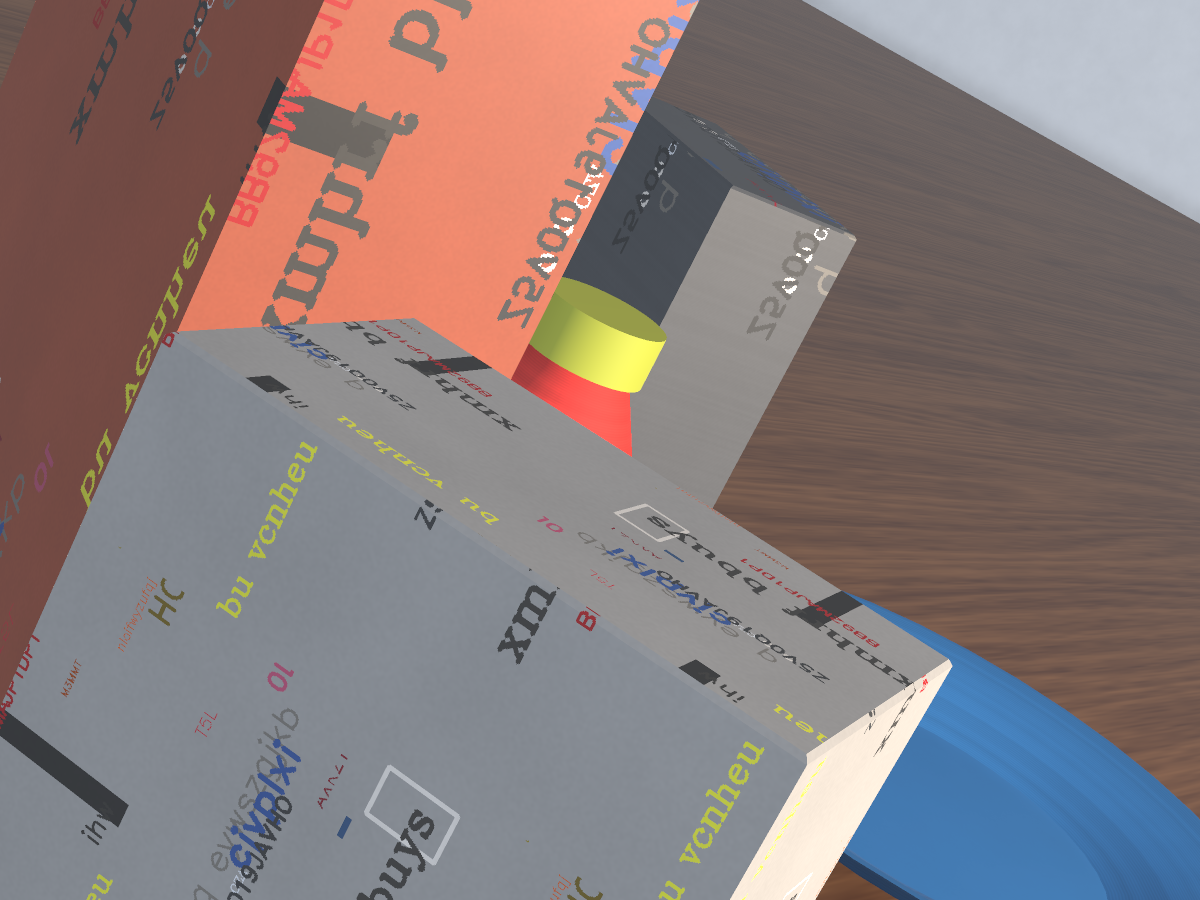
| the point at (1133, 289) z-depth | 95 in |
| the point at (392, 587) z-depth | 10 in |
| the point at (550, 616) z-depth | 10 in |
| the point at (440, 783) z-depth | 10 in |
| the point at (15, 507) z-depth | 16 in |
| the point at (1102, 790) z-depth | 30 in |
| the point at (827, 806) range from camera | 11 in |
| point-to-point distance the point at (15, 507)–the point at (1133, 289) | 85 in |
